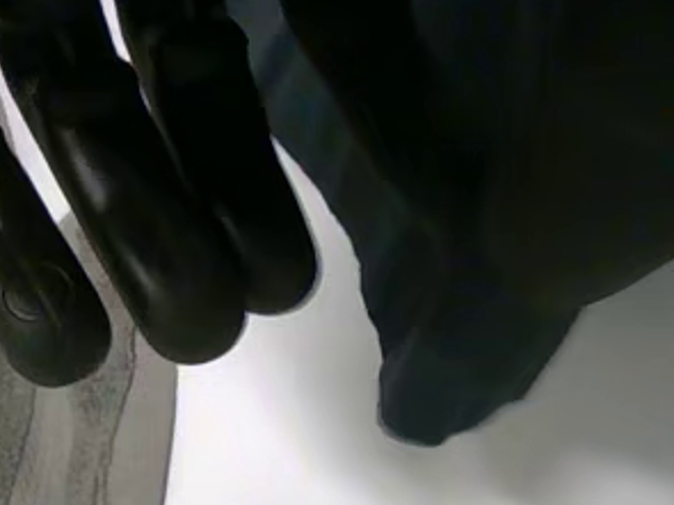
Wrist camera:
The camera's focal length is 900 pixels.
The camera sees point [311, 433] at a depth of 7.6 inches.
Relative to the camera, point [371, 490] sits at a depth of 7.0 inches.
The scene depth at point [238, 439] is 8.3 inches.
The z-distance from the camera to point [266, 433] is 8.1 inches.
